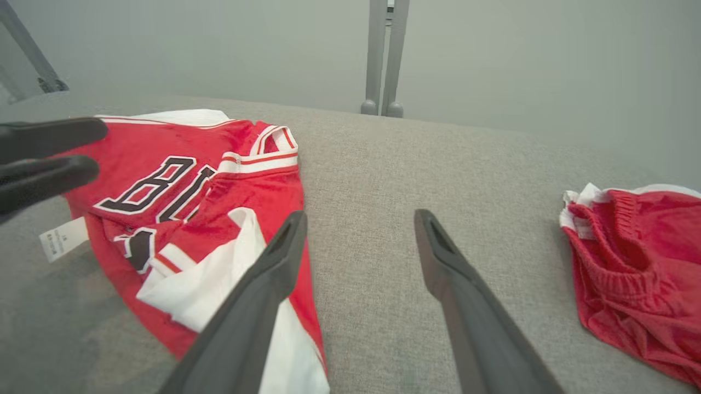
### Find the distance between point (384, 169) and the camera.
11.6 inches

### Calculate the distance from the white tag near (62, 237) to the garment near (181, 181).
3.6 inches

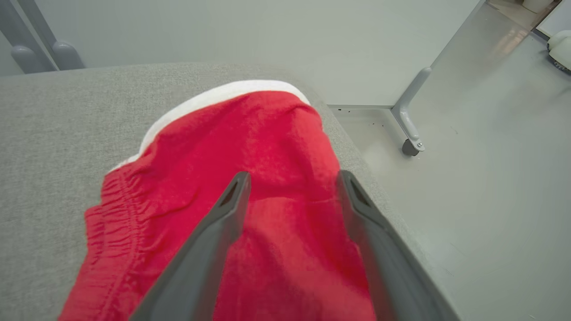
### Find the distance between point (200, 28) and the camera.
18.7 inches

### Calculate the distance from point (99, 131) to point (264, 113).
6.1 inches

